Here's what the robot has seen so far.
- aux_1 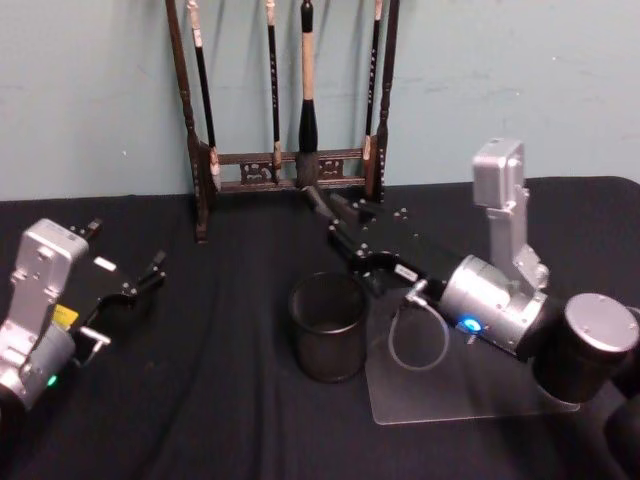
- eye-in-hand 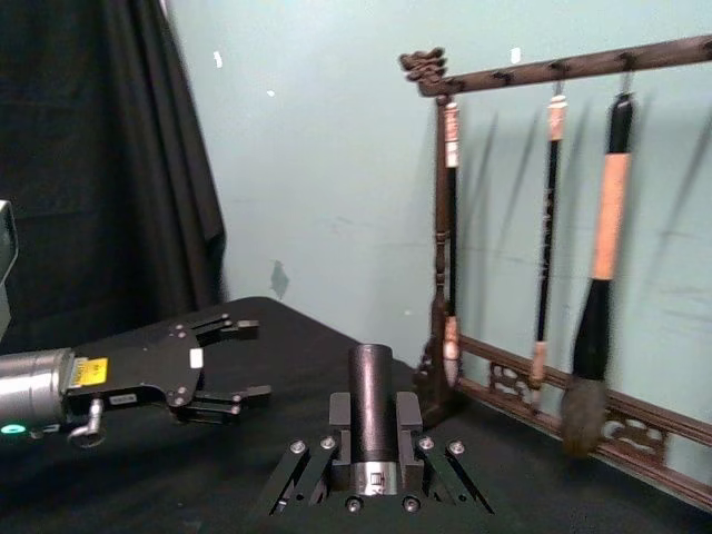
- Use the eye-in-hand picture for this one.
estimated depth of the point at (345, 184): 610 mm
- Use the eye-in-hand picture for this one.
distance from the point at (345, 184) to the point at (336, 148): 52 mm
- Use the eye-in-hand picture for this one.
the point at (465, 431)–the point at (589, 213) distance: 246 mm
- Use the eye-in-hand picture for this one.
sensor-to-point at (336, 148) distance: 605 mm
